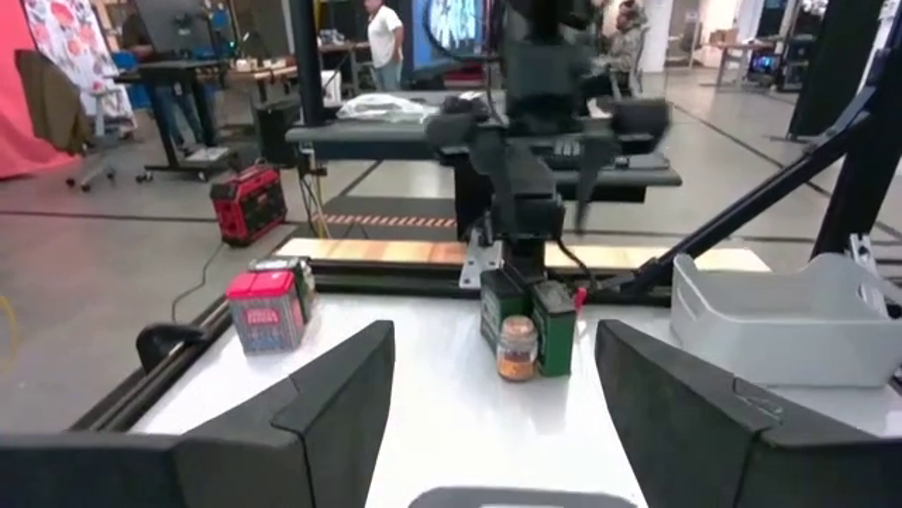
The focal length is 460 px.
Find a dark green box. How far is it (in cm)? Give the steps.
Location: (554, 328)
Edge pixels: (553, 280), (553, 376)
Span in the image = 376 − 280 = 96 px
Physical span ≈ 9.8 cm
Depth = focal length × physical span / span in the image = 460 × 9.8 / 96 = 47.0 cm
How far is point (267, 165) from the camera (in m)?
3.067
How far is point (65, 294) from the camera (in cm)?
229.8
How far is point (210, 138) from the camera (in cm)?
410.0
